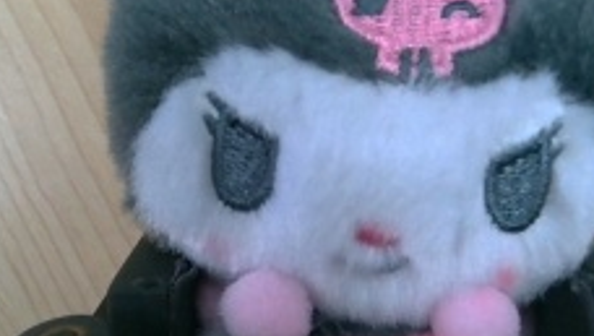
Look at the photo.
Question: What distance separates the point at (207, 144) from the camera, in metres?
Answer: 0.071 m

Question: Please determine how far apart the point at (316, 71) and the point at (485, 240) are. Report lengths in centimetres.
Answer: 3.0 cm

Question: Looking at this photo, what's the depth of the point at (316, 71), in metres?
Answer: 0.067 m

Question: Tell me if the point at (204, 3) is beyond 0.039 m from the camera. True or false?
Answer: true

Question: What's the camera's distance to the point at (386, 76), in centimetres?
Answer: 6.6 cm

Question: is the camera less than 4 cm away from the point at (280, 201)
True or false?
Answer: false

